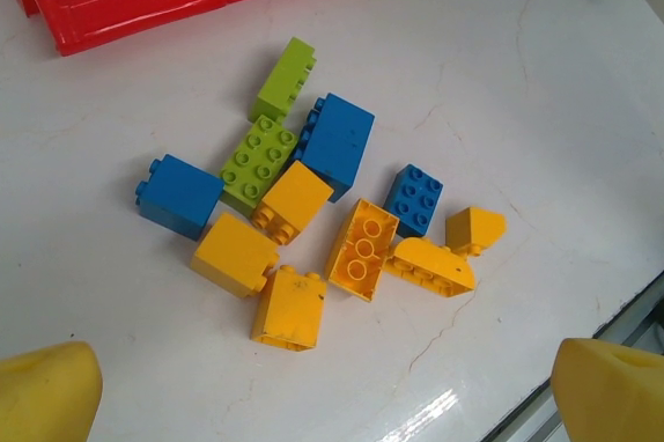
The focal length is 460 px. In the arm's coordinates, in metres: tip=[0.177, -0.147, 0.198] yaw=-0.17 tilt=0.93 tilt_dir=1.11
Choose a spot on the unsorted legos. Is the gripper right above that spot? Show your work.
Unsorted legos: at (296, 197)
Spot straight below the gripper: (206, 388)
Offset right in the picture ≈ 0.041 m
Offset up in the picture ≈ 0.110 m
Picture right, in the arm's axes = (cos(yaw), sin(yaw)) = (cos(-0.17), sin(-0.17)) = (0.986, -0.169)
Picture up, in the arm's axes = (-sin(yaw), cos(yaw)) = (0.169, 0.986)
Move = offset right * picture right + offset up * picture up = 0.041 * (0.986, -0.169) + 0.110 * (0.169, 0.986) = (0.059, 0.102) m
Goal = tip + move = (0.177, -0.147) + (0.059, 0.102) = (0.236, -0.045) m
Distance to move = sqrt(0.059^2 + 0.102^2) = 0.118 m
Lined up (within 0.02 m)? 0.118 >= 0.02, so no
